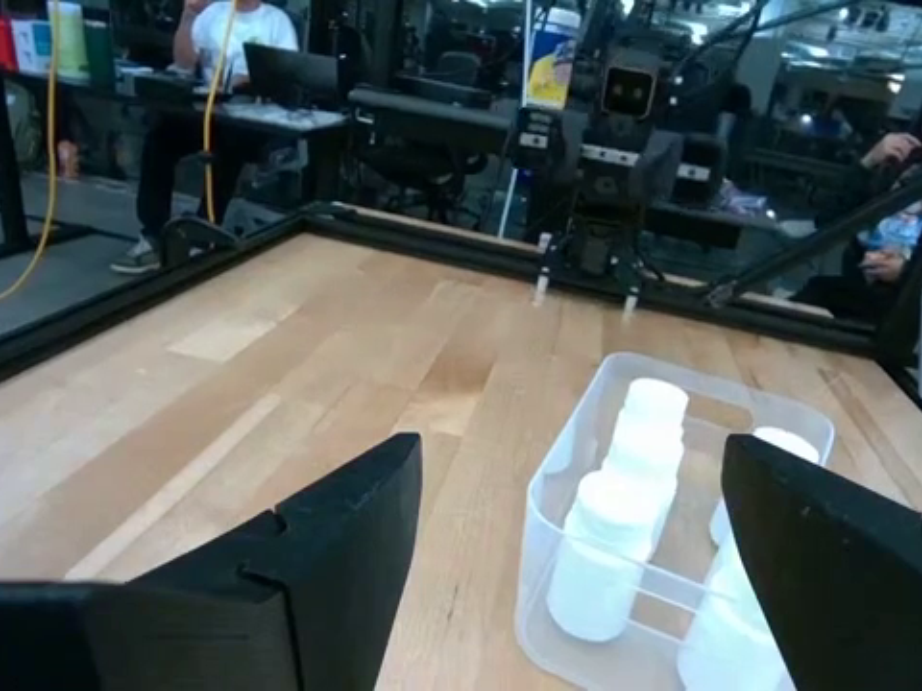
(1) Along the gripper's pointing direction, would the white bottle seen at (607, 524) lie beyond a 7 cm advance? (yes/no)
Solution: Yes
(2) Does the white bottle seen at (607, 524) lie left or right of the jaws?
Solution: Right
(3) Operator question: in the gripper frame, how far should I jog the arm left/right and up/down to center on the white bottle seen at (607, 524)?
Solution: Right 3.5 cm, down 10.6 cm
